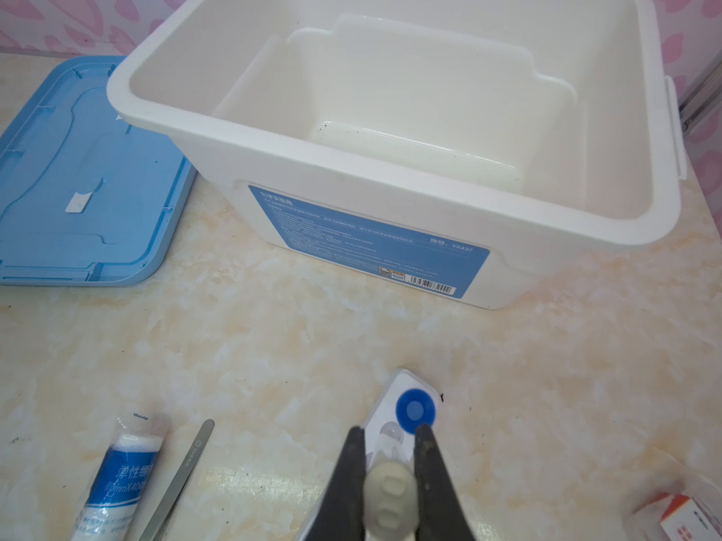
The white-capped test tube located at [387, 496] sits 6.6 centimeters from the camera.
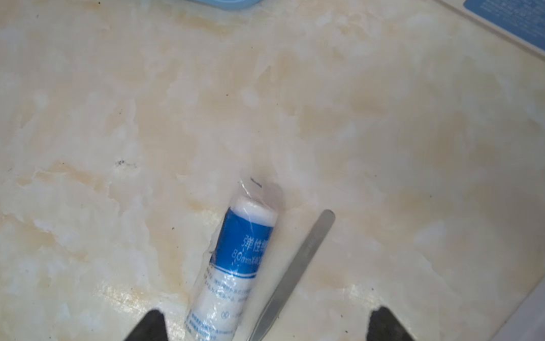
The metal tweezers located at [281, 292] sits 24.2 centimeters from the camera.
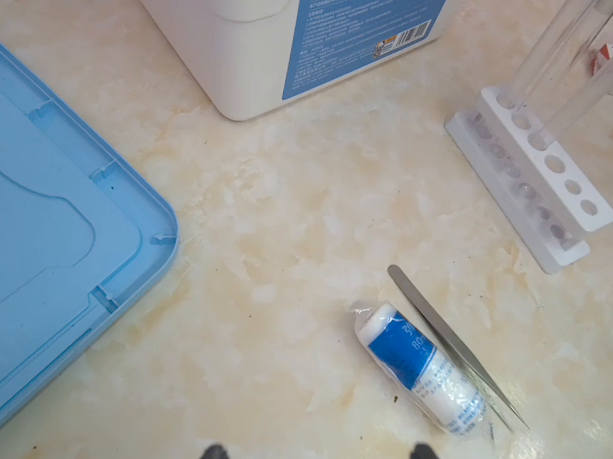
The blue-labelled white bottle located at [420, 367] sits 25.9 centimeters from the camera.
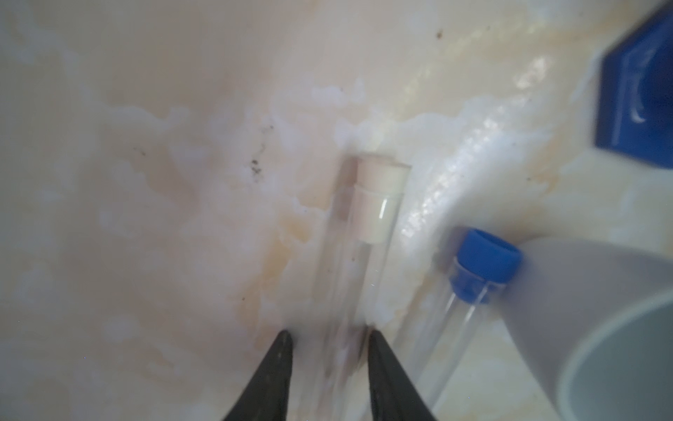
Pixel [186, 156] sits 7.6 centimeters from the camera.
